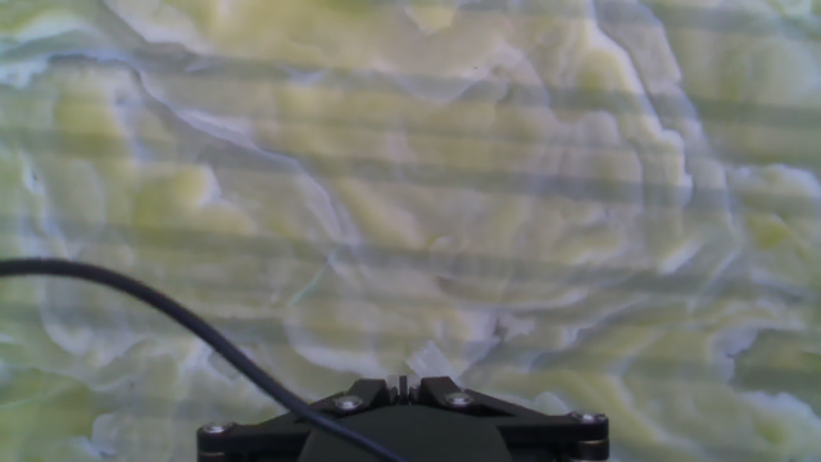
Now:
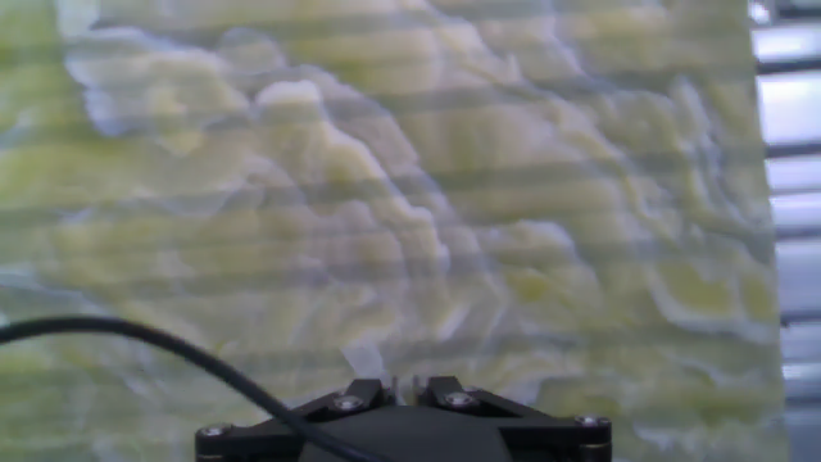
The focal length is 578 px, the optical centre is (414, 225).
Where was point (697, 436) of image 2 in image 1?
out of view
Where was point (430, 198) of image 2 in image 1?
[684, 123]
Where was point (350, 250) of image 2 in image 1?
[587, 165]
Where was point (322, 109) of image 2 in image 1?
[590, 6]
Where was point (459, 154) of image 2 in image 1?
[725, 81]
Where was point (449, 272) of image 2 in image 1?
[688, 205]
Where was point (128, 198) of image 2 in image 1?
[364, 69]
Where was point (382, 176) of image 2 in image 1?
[638, 90]
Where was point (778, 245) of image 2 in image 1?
out of view
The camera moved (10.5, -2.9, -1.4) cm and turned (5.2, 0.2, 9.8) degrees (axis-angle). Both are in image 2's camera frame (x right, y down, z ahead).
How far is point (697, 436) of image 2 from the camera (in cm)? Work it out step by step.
Same point in image 1: out of view, so can't triangulate
Depth ≈ 27.9 cm
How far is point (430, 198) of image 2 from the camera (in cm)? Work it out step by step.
Same point in image 1: (684, 123)
Lens distortion: small
With the camera's turn undone = (684, 123) rotated by (-5.2, -0.2, -9.8) degrees = (661, 133)
Parallax in x = 661 - 430 = 231 px
Pixels from centre = 661 - 414 = 247 px
Depth = (focal length · move right - pixels from centre · move ahead) / parallax = (578 · 10.5 - 247 · (-1.4)) / 231 = (6069 - (-345.8)) / 231 = 6414.8 / 231 = 27.8 cm
